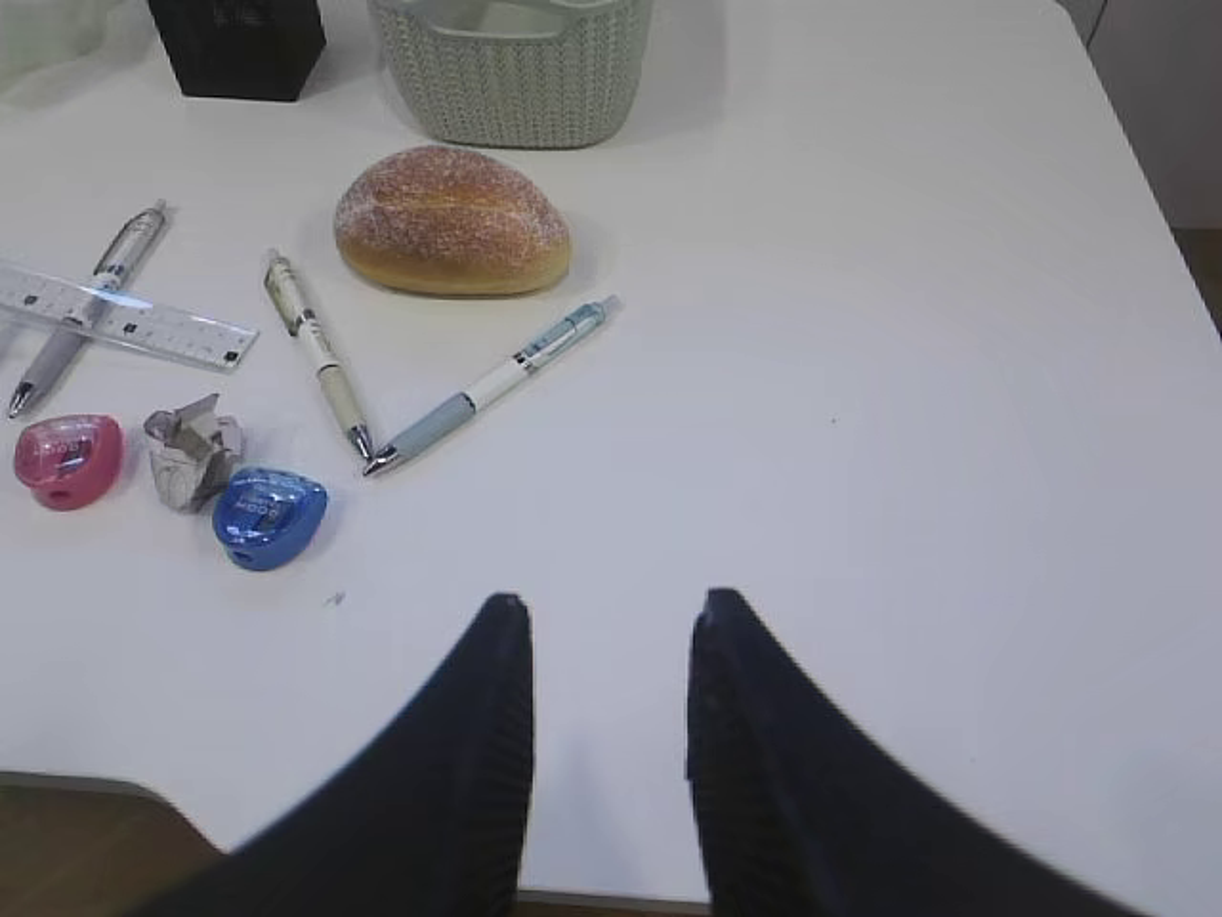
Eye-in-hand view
Let me know whether the bread near (443, 220) exceeds 3 centimetres in width. Answer: yes
In terms of depth, which comes first from the camera: the basket near (541, 75) or the bread near (443, 220)? Answer: the bread
What is the real-world size of the bread near (443, 220) at its longest? Answer in cm. Write numbers in words. Answer: eleven centimetres
Distance, the bread near (443, 220) to the pink sharpener near (69, 457)? Answer in cm. Write numbers in words. Answer: eighteen centimetres
